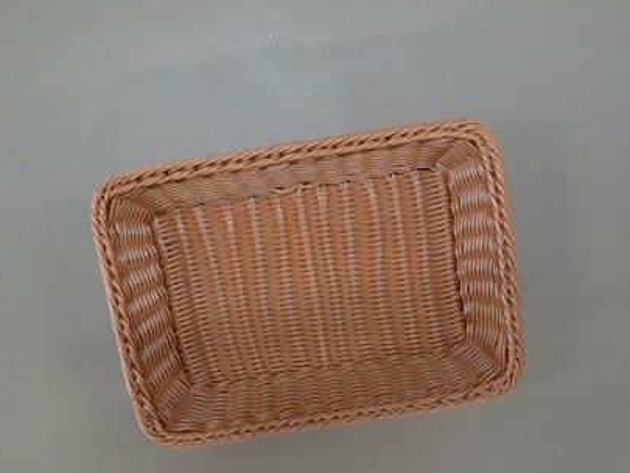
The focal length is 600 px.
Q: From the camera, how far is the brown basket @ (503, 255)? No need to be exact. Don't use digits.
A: fifty centimetres
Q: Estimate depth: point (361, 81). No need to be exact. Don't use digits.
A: fifty-five centimetres
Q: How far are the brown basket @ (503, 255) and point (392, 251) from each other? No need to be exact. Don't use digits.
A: ten centimetres
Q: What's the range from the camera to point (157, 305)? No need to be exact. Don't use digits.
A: fifty-five centimetres
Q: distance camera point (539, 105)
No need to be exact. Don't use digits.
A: fifty-six centimetres
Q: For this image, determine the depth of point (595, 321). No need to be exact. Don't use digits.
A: fifty-eight centimetres
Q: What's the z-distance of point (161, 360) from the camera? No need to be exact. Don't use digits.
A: fifty-four centimetres
